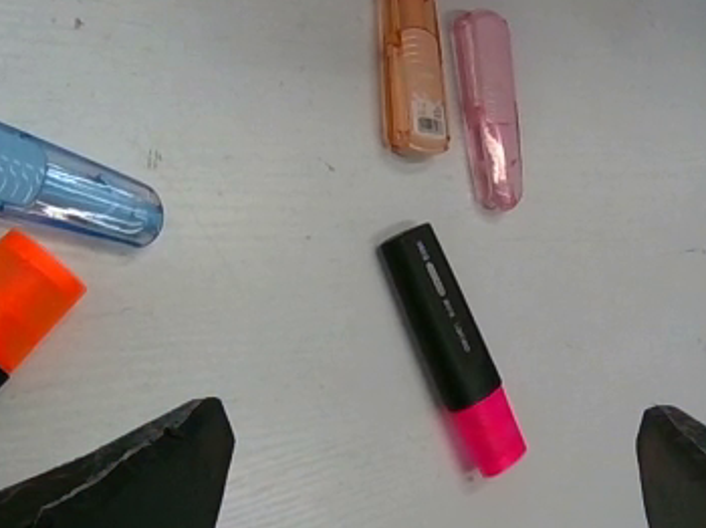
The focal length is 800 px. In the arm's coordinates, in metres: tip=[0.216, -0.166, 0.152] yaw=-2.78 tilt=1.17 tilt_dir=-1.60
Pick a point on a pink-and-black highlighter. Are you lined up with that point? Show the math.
Pink-and-black highlighter: at (450, 347)
Spot straight below the gripper: (155, 427)
Error right in the image ≈ 0.108 m
Error up in the image ≈ 0.032 m
Image right, in the arm's axes = (cos(yaw), sin(yaw)) = (cos(-2.78), sin(-2.78)) = (-0.935, -0.354)
Image up, in the arm's axes = (-sin(yaw), cos(yaw)) = (0.354, -0.935)
Move = error right * image right + error up * image up = 0.108 * (-0.935, -0.354) + 0.032 * (0.354, -0.935) = (-0.090, -0.068) m
New position = tip + move = (0.216, -0.166) + (-0.090, -0.068) = (0.126, -0.234) m
Length of the move = sqrt((-0.090)^2 + (-0.068)^2) = 0.113 m
Lined up (within 0.02 m)? 0.113 >= 0.02, so no
